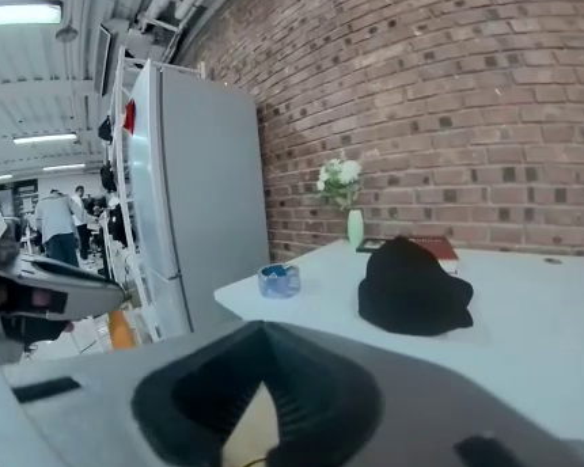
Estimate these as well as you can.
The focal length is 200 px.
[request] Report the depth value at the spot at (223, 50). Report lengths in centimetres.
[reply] 105.3cm.
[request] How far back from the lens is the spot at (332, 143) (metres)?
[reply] 0.788m.
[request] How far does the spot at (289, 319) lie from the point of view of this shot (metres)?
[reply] 0.330m.
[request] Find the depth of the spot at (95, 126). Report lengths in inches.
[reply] 91.4in.
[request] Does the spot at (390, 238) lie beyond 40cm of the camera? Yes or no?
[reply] Yes.
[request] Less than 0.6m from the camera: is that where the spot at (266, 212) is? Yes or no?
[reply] No.
